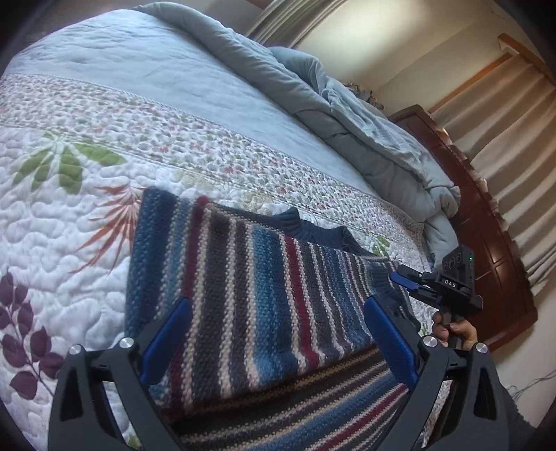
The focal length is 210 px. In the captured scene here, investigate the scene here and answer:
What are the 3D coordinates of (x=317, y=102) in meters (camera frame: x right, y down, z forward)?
(0.137, -0.460, 0.619)

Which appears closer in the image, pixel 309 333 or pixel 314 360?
pixel 314 360

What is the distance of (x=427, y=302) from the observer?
1.089ft

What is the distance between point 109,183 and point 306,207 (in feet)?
1.014

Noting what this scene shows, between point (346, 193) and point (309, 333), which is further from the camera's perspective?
point (346, 193)

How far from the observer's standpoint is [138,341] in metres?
0.071

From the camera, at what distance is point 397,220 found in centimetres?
69.3

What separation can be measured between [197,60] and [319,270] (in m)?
0.710

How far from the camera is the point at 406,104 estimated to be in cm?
133.3

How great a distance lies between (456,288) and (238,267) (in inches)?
12.71

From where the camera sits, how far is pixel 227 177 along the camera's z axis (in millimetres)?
283

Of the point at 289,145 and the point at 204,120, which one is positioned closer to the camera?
the point at 204,120

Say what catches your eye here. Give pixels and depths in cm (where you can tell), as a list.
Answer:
- floral quilt (70, 215)
- navy ribbed collar (312, 228): 33.7 cm
- small striped knit sweater (250, 288): 18.1 cm
- rumpled grey-blue duvet (347, 115): 62.5 cm
- dark wooden headboard (487, 222)

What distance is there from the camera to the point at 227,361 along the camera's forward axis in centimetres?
13.0

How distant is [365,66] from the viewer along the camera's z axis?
1349 mm

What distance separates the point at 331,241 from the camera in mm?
349

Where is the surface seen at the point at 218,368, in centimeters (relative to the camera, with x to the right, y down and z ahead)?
(-4.1, 9.1, 12.3)

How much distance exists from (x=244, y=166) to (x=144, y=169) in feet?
0.540
